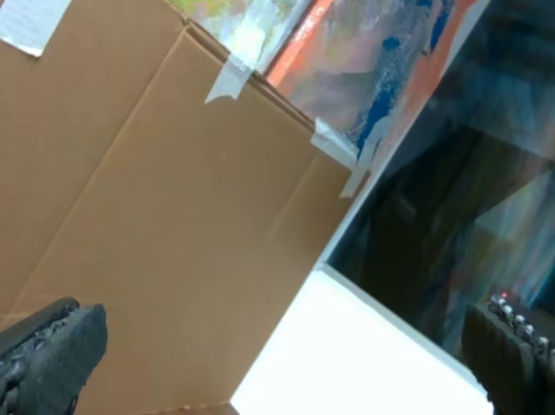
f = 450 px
| left or right the taped cardboard box near (56, 180) | left |
